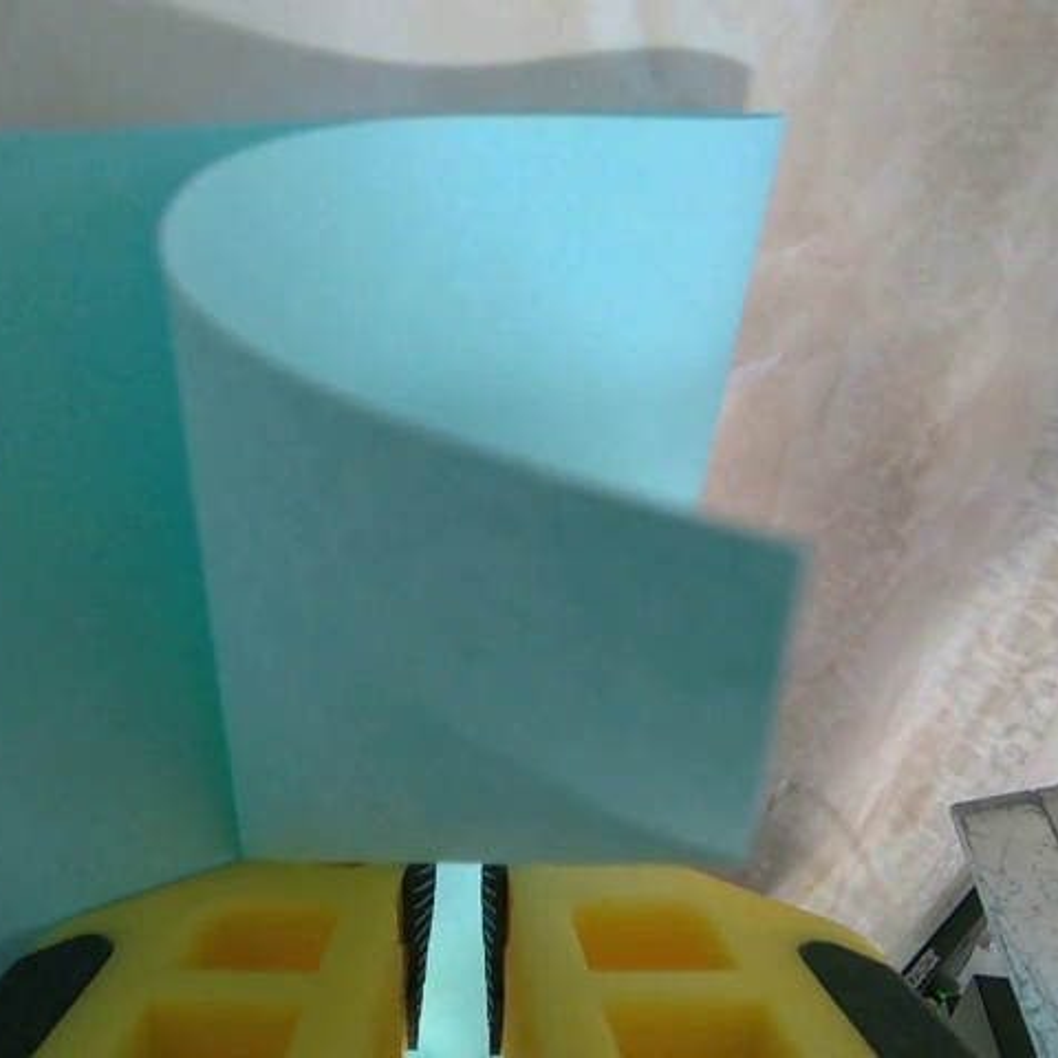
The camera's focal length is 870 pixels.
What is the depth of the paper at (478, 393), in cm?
6.8
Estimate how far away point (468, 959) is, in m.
0.106
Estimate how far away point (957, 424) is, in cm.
15.1
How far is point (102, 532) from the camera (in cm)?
5.5
